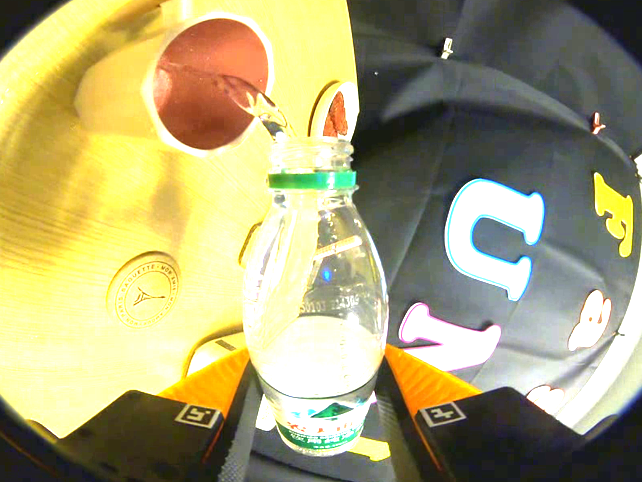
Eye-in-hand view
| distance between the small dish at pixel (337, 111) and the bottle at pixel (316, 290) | 19.5 inches |
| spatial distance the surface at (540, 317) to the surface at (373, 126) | 32.1 inches |
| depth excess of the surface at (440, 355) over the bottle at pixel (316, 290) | 18.4 inches |
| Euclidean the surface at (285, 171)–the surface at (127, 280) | 7.6 inches |
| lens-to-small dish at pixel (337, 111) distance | 18.5 inches |
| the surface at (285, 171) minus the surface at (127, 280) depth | -3.7 inches |
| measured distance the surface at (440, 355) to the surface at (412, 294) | 8.0 inches |
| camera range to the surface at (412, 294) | 23.6 inches |
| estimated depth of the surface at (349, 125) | 22.0 inches |
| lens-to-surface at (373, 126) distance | 28.4 inches |
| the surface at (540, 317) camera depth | 20.5 inches |
